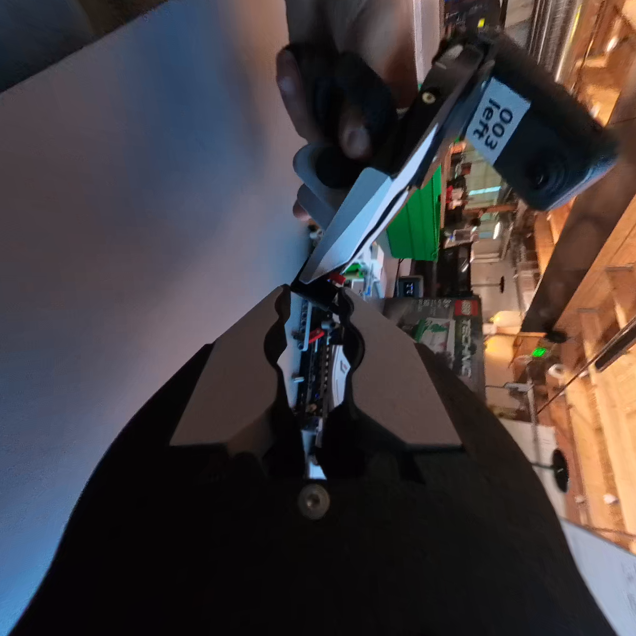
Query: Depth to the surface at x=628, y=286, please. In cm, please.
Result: roughly 401.5 cm
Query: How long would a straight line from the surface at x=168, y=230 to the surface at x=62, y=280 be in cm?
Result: roughly 5.4 cm
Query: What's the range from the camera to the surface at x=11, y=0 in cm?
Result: roughly 9.5 cm
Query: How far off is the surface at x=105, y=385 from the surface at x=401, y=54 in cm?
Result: roughly 22.5 cm
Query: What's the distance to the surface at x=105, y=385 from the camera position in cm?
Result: roughly 12.0 cm
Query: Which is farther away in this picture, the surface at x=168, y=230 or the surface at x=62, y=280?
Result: the surface at x=168, y=230
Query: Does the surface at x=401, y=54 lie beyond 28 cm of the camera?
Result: no
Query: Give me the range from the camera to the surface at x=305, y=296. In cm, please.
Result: roughly 14.4 cm
